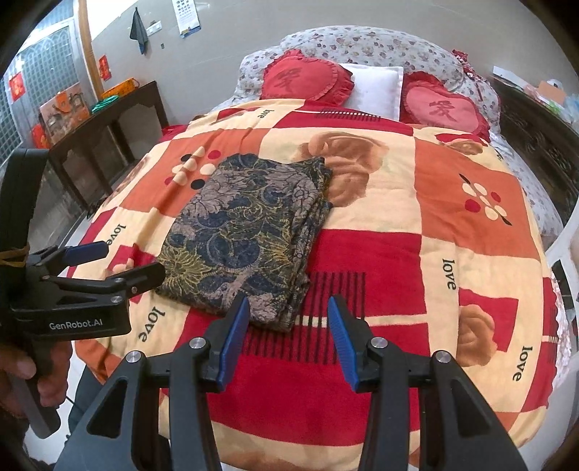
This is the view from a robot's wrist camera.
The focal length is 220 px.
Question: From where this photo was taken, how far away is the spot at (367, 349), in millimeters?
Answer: 74 mm.

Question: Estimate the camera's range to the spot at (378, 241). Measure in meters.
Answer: 0.284 m.

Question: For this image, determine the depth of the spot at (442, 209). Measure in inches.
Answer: 12.4 in.

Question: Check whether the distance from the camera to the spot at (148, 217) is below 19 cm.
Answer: No.

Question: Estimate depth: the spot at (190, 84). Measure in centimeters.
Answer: 123.0 cm.

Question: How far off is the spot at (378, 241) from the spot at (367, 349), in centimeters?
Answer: 23.2 cm.

